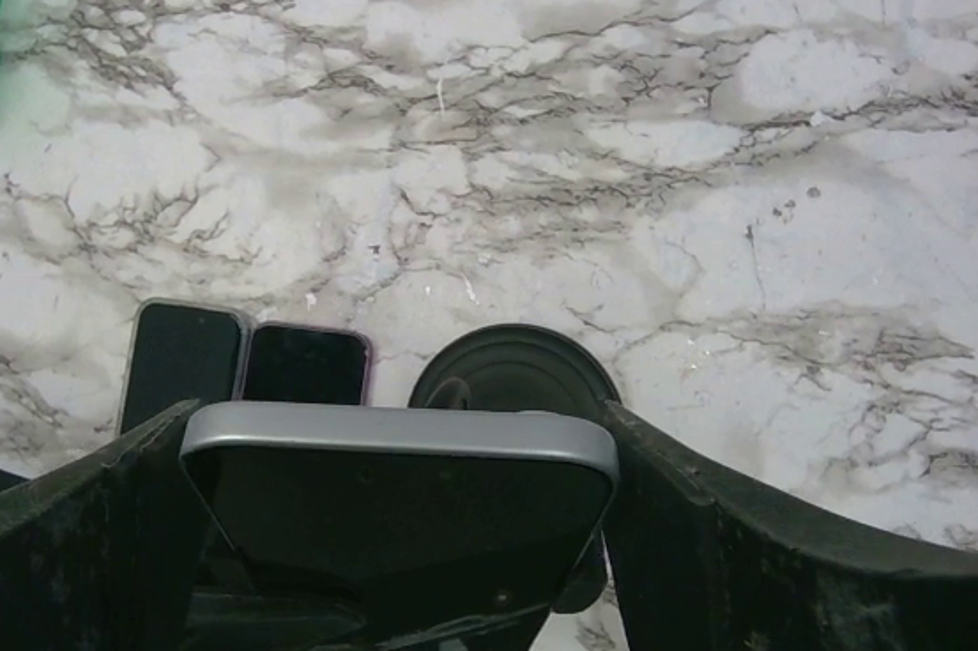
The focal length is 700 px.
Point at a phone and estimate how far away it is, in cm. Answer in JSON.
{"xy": [297, 361], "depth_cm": 38.4}
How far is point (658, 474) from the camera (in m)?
0.10
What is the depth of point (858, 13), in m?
0.34
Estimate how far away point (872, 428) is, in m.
0.32
